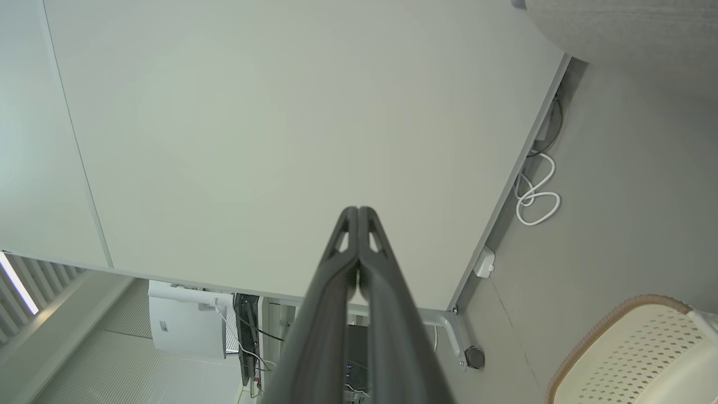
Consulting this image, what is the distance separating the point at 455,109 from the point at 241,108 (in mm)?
511

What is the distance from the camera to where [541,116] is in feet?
2.231

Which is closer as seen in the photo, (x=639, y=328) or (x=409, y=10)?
(x=639, y=328)

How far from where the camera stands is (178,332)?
1.368 metres

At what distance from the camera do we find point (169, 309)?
1303 mm

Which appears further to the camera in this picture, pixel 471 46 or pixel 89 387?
pixel 89 387

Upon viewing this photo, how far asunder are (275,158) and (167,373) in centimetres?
258.5

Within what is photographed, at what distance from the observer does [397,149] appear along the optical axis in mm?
726

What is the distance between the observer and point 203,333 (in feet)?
4.511

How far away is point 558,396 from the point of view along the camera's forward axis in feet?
1.378

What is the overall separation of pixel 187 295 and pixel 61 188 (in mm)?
676

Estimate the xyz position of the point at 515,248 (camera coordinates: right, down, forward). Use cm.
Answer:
(45.3, 13.4, 81.5)

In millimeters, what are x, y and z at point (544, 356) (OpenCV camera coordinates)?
(433, 362, 648)

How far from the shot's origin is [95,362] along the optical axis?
2.210m

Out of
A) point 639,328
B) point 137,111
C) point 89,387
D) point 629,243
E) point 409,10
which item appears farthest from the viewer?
point 89,387

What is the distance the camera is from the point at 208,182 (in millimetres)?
771

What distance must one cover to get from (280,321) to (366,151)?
0.942 m

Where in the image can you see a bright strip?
(14, 282)
